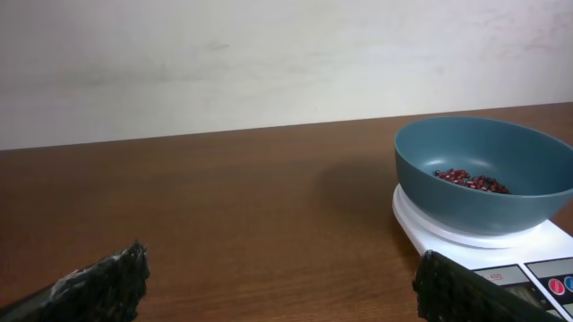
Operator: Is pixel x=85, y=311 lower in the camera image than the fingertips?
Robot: Yes.
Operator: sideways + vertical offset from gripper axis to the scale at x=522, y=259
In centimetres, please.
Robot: right 22.3; down 13.1
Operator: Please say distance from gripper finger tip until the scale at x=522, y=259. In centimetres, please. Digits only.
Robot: 29.0
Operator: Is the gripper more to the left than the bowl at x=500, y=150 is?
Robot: Yes.
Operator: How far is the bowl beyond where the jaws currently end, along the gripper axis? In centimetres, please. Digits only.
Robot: 24.9
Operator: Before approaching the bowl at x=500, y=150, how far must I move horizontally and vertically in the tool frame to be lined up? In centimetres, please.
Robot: right 25.8; down 6.9
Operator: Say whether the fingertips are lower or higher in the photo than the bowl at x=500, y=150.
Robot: Lower.
